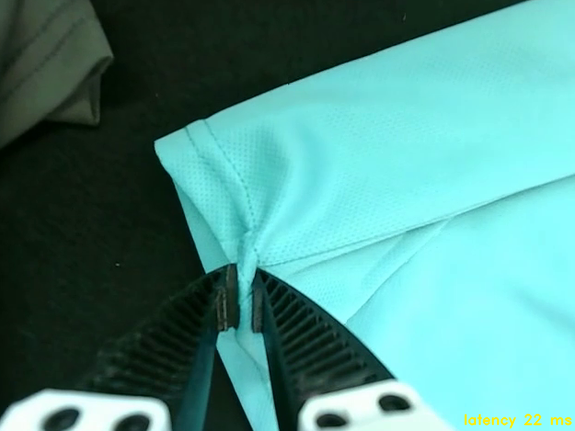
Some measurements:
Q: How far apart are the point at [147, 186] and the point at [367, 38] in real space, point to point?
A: Close to 112mm.
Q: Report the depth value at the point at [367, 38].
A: 171mm, roughly.
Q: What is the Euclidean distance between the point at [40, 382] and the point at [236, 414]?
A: Around 91mm, point to point.
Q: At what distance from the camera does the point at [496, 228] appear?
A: That's 171mm.
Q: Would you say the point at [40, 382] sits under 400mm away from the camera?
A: Yes
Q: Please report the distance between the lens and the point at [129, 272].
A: Estimated at 182mm.
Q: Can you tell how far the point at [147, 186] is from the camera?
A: Roughly 181mm.
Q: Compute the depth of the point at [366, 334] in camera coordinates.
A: That's 161mm.
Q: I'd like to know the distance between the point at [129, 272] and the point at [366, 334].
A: Estimated: 104mm.
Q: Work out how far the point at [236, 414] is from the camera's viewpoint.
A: The depth is 175mm.
